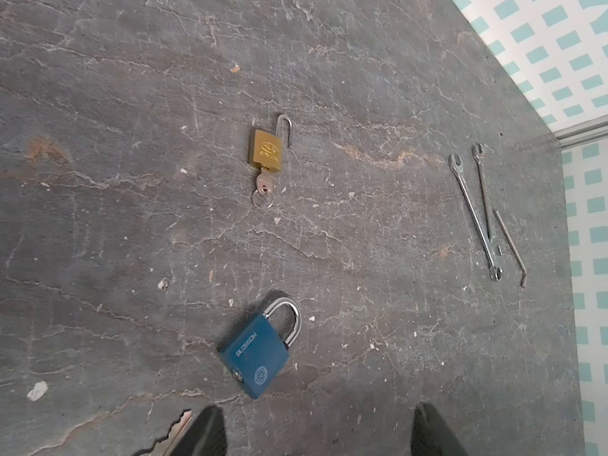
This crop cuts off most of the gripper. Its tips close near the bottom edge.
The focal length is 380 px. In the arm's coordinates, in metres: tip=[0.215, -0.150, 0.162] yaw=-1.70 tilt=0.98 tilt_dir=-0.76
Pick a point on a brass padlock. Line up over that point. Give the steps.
Brass padlock: at (264, 142)
Spot straight below the gripper: (122, 374)
Error right in the image: about 0.078 m
Error up in the image: about 0.145 m
Image right, in the arm's axes = (cos(yaw), sin(yaw)) = (cos(-1.70), sin(-1.70)) = (-0.129, -0.992)
Image up, in the arm's axes = (-sin(yaw), cos(yaw)) = (0.992, -0.129)
Move = error right * image right + error up * image up = 0.078 * (-0.129, -0.992) + 0.145 * (0.992, -0.129) = (0.134, -0.096) m
New position = tip + move = (0.215, -0.150) + (0.134, -0.096) = (0.349, -0.246) m
Length of the move = sqrt(0.134^2 + (-0.096)^2) = 0.165 m
Lined up before the move (within 0.02 m)? 0.165 >= 0.02, so no
